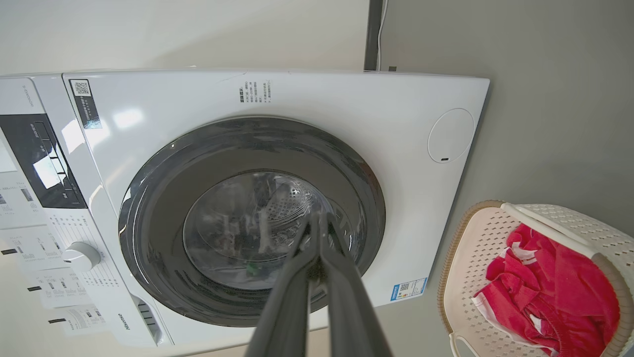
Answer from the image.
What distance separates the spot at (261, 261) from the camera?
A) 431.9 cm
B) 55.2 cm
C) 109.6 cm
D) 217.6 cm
B
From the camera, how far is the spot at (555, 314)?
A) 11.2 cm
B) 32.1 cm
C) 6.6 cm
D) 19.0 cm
B
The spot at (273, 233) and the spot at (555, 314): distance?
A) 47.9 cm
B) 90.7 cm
A
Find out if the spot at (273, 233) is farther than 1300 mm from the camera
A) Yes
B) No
B
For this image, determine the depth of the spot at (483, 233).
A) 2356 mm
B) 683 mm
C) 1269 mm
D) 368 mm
D
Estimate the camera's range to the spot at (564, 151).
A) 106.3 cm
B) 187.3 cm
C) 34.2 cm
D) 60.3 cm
C
